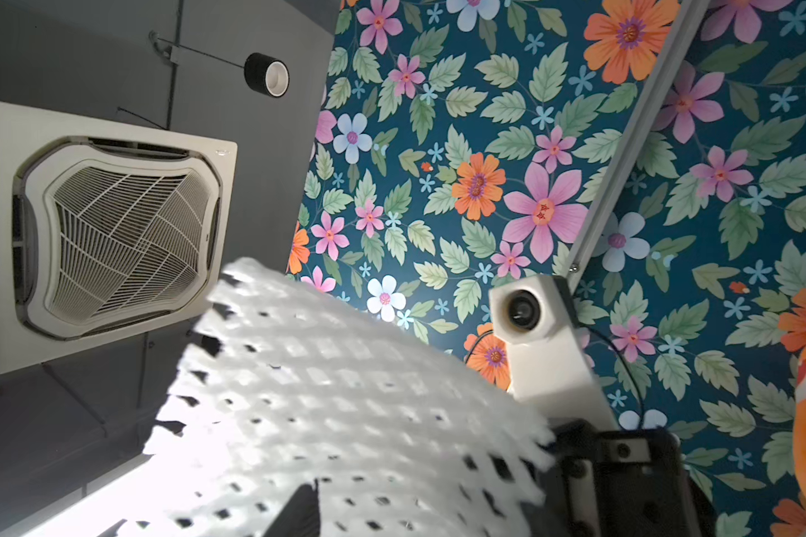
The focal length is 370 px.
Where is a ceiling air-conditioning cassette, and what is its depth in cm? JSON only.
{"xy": [105, 196], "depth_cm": 135.0}
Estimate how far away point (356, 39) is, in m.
0.669
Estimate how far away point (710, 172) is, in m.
0.519
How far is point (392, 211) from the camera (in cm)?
70.9
